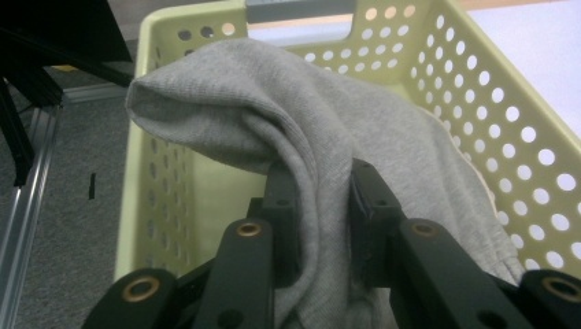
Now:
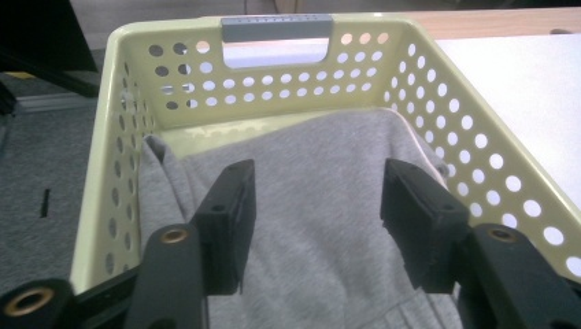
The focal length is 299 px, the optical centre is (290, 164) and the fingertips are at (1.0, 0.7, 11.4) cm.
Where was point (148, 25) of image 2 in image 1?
[176, 10]
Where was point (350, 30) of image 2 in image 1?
[374, 5]
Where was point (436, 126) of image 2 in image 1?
[465, 101]
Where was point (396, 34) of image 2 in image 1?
[424, 6]
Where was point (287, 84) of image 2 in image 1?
[311, 63]
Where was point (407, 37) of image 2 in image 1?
[435, 9]
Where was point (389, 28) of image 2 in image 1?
[416, 0]
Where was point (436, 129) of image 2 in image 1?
[465, 104]
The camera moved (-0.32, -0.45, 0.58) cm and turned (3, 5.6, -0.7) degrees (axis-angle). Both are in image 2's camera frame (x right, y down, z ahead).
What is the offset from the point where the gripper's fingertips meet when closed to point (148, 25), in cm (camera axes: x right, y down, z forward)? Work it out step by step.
Same point in image 1: (176, 10)
Lens distortion: small
With the camera's turn undone = (176, 10) rotated by (-3, -5.6, 0.7) degrees = (146, 22)
Shift in y = 22 - 25 = -3 px, too small to triangulate
Estimated depth ≈ 18.2 cm
Right of the camera ≈ -8.8 cm
Down from the camera ≈ -8.6 cm
From the fingertips = (right, down, depth) - fingertips = (-8.8, -8.6, 18.2) - (1.0, 0.7, 11.4) = (-9.8, -9.3, 6.8) cm
Between the fingers? no
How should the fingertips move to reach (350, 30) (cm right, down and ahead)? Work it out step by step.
Same point in image 1: (374, 5)
Lens distortion: small
With the camera's turn undone = (374, 5) rotated by (-3, -5.6, 0.7) degrees = (343, 29)
Shift in x = 343 - 350 = -7 px, too small to triangulate
Estimated depth ≈ 21.8 cm
Right of the camera = (x - centre x) × depth / focal length = (350 - 290) × 21.8 / 299 = 4.4 cm
Down from the camera = (y - centre y) × depth / focal length = (30 - 164) × 21.8 / 299 = -9.8 cm
From the fingertips = (right, down, depth) - fingertips = (4.4, -9.8, 21.8) - (1.0, 0.7, 11.4) = (3.4, -10.5, 10.4) cm
Between the fingers? no
